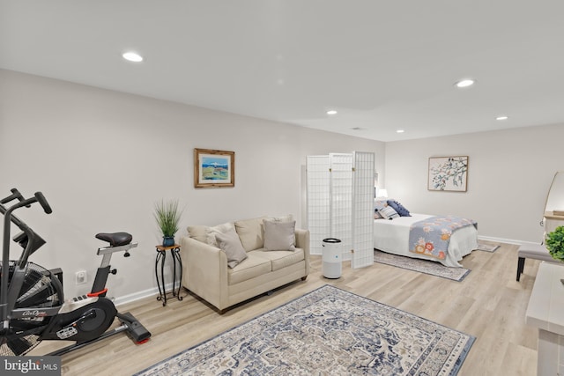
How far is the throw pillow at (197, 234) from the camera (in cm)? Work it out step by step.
Opposite edges: (186, 229), (207, 229)
True span ≈ 26.3 cm
Apparent span = 207 − 186 = 21 px
Focal length ≈ 270 px
Distance from the camera = focal length × true span ÷ apparent span = 270 × 26.3 ÷ 21 = 338.1 cm
